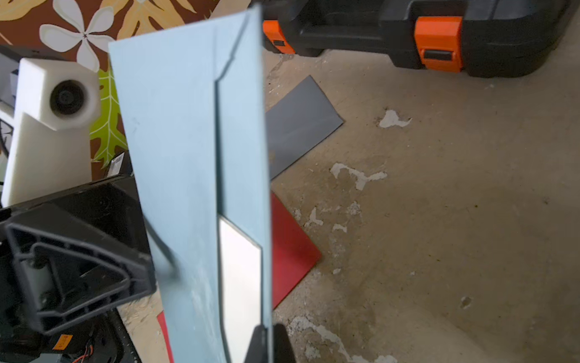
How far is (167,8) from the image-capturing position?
66.7cm

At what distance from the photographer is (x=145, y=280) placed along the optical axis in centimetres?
13.4

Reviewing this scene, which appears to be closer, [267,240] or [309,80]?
[267,240]

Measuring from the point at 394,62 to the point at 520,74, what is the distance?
107mm

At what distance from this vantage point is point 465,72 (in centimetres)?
28.7

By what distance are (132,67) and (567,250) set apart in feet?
0.90

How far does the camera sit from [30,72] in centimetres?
13.6

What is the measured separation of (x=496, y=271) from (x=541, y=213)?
0.05m

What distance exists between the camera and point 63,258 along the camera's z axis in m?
0.15

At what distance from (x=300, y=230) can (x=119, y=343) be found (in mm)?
317

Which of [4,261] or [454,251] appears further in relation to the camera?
[454,251]

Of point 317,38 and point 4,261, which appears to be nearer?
point 4,261

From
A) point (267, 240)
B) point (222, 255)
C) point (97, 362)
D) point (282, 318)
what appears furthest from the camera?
point (97, 362)

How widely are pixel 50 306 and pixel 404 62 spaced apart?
0.35 meters

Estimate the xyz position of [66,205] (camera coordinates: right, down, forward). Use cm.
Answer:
(-13.6, 1.4, 16.0)

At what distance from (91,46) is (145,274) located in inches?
25.56

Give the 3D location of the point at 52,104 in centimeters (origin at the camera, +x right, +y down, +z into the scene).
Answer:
(-13.4, -4.1, 14.8)

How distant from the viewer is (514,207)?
0.22 metres

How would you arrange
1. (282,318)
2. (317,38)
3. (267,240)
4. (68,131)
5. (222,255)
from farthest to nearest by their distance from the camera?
(317,38) → (282,318) → (68,131) → (222,255) → (267,240)

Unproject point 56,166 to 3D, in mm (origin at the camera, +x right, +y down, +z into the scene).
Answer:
(-152, -9, 171)

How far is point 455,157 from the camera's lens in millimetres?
260

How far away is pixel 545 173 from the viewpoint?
0.22 metres

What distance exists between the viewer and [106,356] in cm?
38.1
